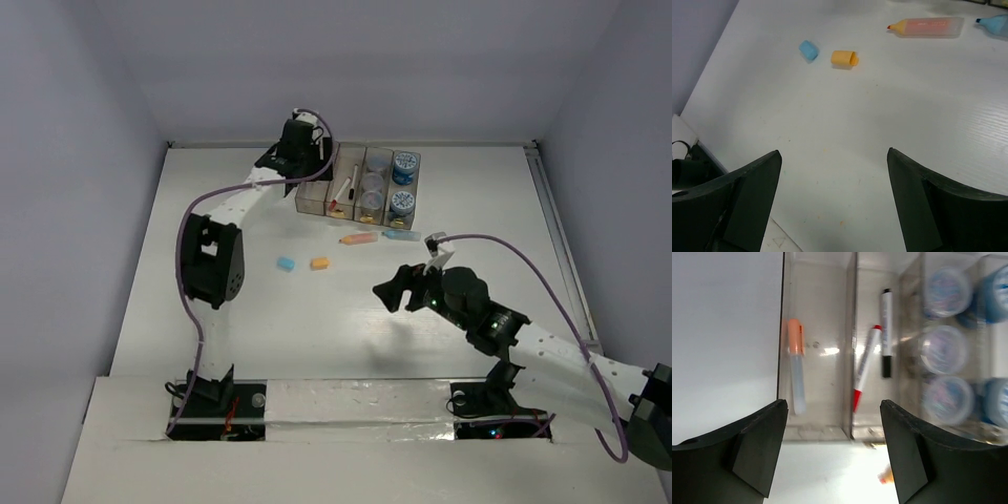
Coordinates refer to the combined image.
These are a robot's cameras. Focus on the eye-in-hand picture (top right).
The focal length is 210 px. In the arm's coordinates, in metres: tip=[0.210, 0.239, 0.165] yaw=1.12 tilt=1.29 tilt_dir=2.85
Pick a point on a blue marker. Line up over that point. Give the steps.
Blue marker: pixel (994, 23)
Spot straight below the gripper: (891, 177)
Error right in the image ≈ 0.147 m
Error up in the image ≈ 0.163 m
Image right, in the arm's axes = (cos(yaw), sin(yaw)) = (cos(1.12), sin(1.12)) = (0.436, 0.900)
Image up, in the arm's axes = (-sin(yaw), cos(yaw)) = (-0.900, 0.436)
Move = error right · image right + error up · image up = 0.147 · (0.436, 0.900) + 0.163 · (-0.900, 0.436) = (-0.083, 0.203) m
Goal = tip + move = (0.210, 0.239) + (-0.083, 0.203) = (0.127, 0.442) m
Distance to move = √((-0.083)² + 0.203²) = 0.219 m
Already lined up (within 0.02 m)? 0.219 ≥ 0.02, so no
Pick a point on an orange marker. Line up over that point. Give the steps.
Orange marker: pixel (928, 26)
Spot straight below the gripper: (891, 177)
Error right in the image ≈ 0.079 m
Error up in the image ≈ 0.193 m
Image right, in the arm's axes = (cos(yaw), sin(yaw)) = (cos(1.12), sin(1.12)) = (0.436, 0.900)
Image up, in the arm's axes = (-sin(yaw), cos(yaw)) = (-0.900, 0.436)
Move = error right · image right + error up · image up = 0.079 · (0.436, 0.900) + 0.193 · (-0.900, 0.436) = (-0.139, 0.155) m
Goal = tip + move = (0.210, 0.239) + (-0.139, 0.155) = (0.071, 0.394) m
Distance to move = √((-0.139)² + 0.155²) = 0.208 m
Already lined up (within 0.02 m)? 0.208 ≥ 0.02, so no
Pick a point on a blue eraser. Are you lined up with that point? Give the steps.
Blue eraser: pixel (809, 50)
Spot straight below the gripper: (891, 177)
Error right in the image ≈ -0.120 m
Error up in the image ≈ 0.235 m
Image right, in the arm's axes = (cos(yaw), sin(yaw)) = (cos(1.12), sin(1.12)) = (0.436, 0.900)
Image up, in the arm's axes = (-sin(yaw), cos(yaw)) = (-0.900, 0.436)
Move = error right · image right + error up · image up = -0.120 · (0.436, 0.900) + 0.235 · (-0.900, 0.436) = (-0.264, -0.006) m
Goal = tip + move = (0.210, 0.239) + (-0.264, -0.006) = (-0.054, 0.233) m
Distance to move = √((-0.264)² + (-0.006)²) = 0.264 m
Lined up (within 0.02 m)? 0.264 ≥ 0.02, so no
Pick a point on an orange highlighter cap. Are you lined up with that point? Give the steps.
Orange highlighter cap: pixel (844, 57)
Spot straight below the gripper: (891, 177)
Error right in the image ≈ -0.049 m
Error up in the image ≈ 0.191 m
Image right, in the arm's axes = (cos(yaw), sin(yaw)) = (cos(1.12), sin(1.12)) = (0.436, 0.900)
Image up, in the arm's axes = (-sin(yaw), cos(yaw)) = (-0.900, 0.436)
Move = error right · image right + error up · image up = -0.049 · (0.436, 0.900) + 0.191 · (-0.900, 0.436) = (-0.193, 0.039) m
Goal = tip + move = (0.210, 0.239) + (-0.193, 0.039) = (0.017, 0.278) m
Distance to move = √((-0.193)² + 0.039²) = 0.197 m
Lined up (within 0.02 m)? 0.197 ≥ 0.02, so no
